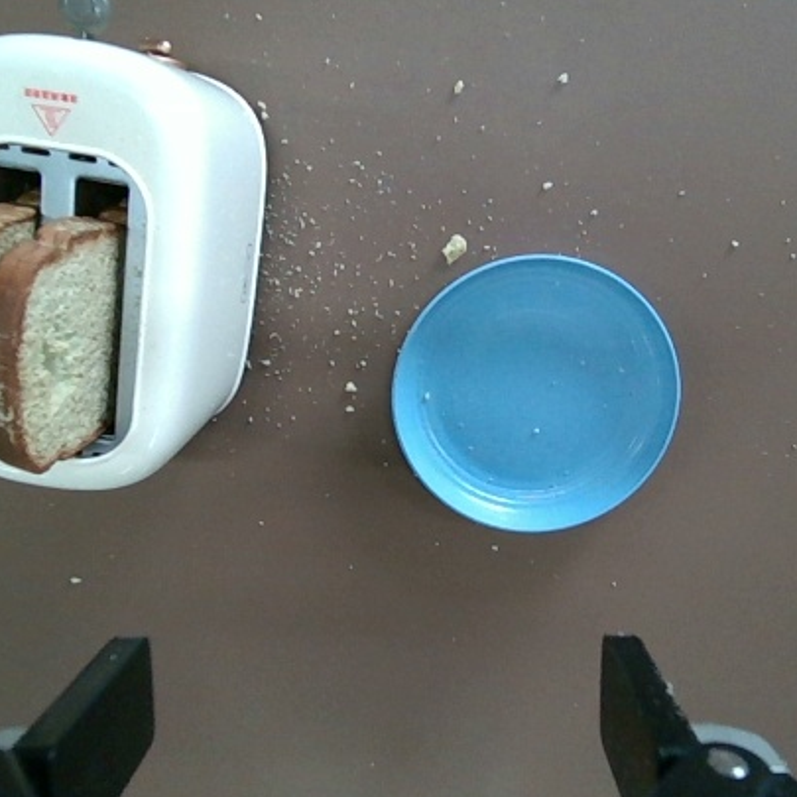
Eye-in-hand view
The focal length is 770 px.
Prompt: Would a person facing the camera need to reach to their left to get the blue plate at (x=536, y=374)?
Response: yes

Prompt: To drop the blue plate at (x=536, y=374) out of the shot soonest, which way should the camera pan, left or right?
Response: left

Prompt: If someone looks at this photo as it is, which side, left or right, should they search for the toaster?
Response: left

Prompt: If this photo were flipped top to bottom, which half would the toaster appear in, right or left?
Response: left

